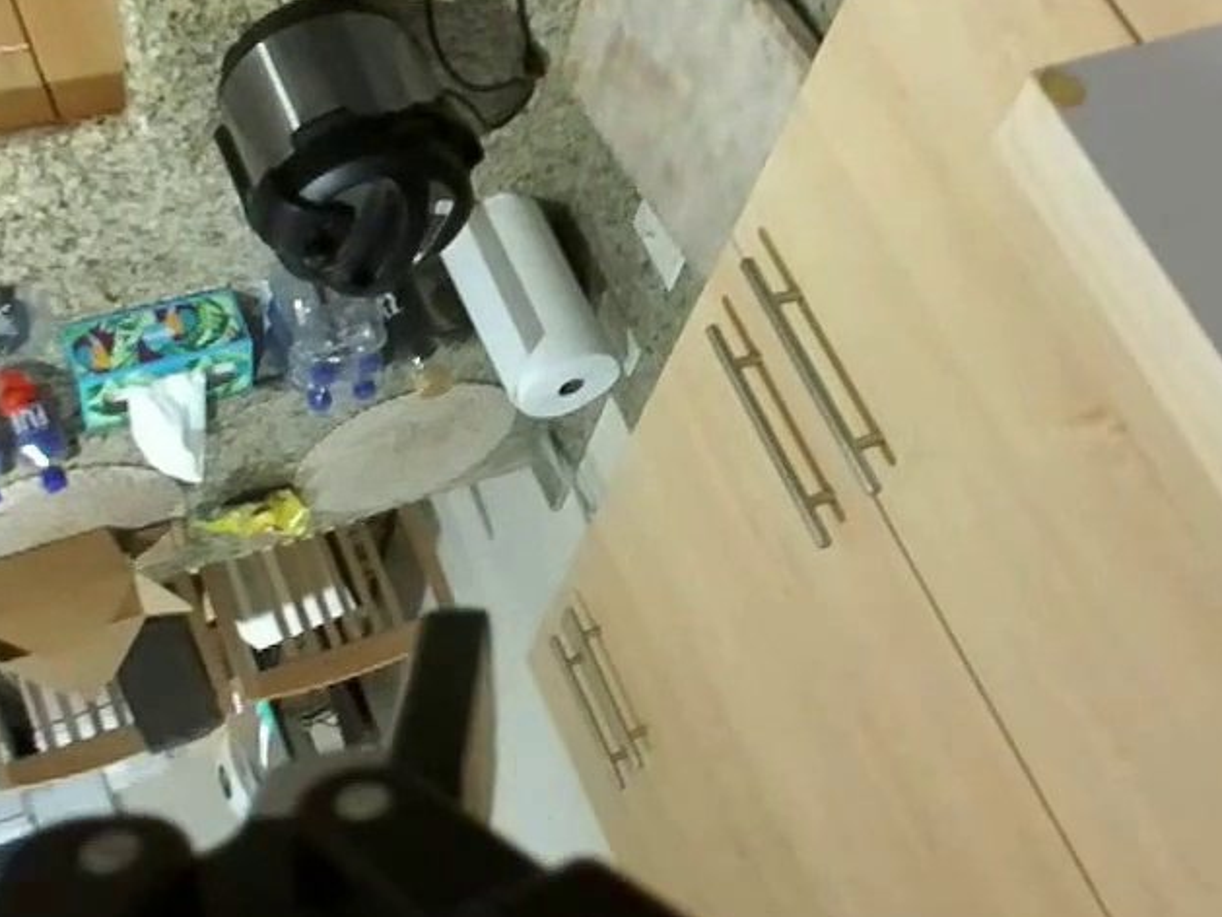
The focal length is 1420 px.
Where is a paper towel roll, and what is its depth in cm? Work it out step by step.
Position in the image: (544, 342)
Opposite edges: (479, 331), (575, 281)
Size in the image = √((575 - 479)² + (331 - 281)²) = 108 px
Actual size ≈ 14.4 cm
Depth = focal length × actual size / size in the image = 1420 × 14.4 / 108 = 189.3 cm
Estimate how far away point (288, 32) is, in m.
1.46
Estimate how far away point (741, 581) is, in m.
1.20
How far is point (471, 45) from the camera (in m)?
1.59
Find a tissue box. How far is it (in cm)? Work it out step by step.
Position in the image: (173, 337)
Opposite edges: (74, 380), (248, 330)
Size in the image = √((248 - 74)² + (380 - 330)²) = 181 px
Actual size ≈ 22.4 cm
Depth = focal length × actual size / size in the image = 1420 × 22.4 / 181 = 175.7 cm
